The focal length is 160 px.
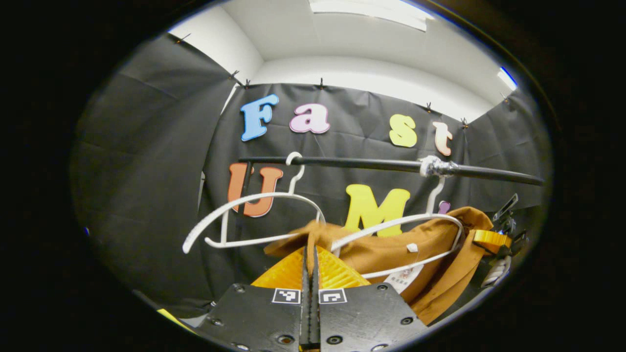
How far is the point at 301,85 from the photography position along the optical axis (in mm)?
834

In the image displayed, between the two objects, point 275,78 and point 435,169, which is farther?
point 275,78

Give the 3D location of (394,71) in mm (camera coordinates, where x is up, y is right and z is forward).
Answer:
(1385, 884, 1204)

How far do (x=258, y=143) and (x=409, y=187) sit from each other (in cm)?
79.8

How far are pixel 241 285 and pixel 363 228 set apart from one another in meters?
0.681

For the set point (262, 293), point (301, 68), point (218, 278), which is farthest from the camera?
point (301, 68)

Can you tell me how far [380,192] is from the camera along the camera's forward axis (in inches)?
27.15

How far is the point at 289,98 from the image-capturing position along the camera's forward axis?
0.810 m

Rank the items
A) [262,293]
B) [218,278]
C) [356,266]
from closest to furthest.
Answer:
[262,293] → [356,266] → [218,278]

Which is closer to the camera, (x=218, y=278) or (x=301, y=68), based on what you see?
(x=218, y=278)

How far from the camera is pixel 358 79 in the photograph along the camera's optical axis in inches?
47.32

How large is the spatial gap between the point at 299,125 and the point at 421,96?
132.2 centimetres

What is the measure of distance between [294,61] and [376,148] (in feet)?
5.367

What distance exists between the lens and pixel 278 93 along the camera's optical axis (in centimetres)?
81.2

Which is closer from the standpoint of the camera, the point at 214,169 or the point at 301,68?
the point at 214,169

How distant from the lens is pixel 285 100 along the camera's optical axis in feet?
2.631

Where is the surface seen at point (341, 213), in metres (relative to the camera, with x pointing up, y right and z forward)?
(-0.172, 0.109, 0.681)

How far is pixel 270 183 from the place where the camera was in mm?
717

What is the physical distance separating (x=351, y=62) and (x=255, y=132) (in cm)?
150.1

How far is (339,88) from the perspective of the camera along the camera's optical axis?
82.1 centimetres

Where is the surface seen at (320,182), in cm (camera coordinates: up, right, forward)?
(-1.7, 1.6, 71.4)

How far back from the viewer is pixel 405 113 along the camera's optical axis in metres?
0.758

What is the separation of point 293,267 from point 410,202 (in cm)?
74.1
